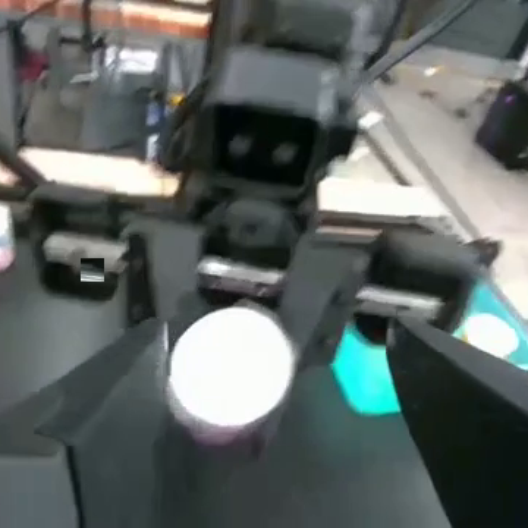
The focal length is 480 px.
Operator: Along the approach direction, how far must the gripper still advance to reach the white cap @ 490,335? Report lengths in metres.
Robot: about 0.30 m
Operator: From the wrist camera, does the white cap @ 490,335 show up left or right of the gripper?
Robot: right
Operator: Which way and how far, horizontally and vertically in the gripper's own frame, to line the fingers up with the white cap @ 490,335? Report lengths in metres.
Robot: right by 0.22 m, down by 0.17 m
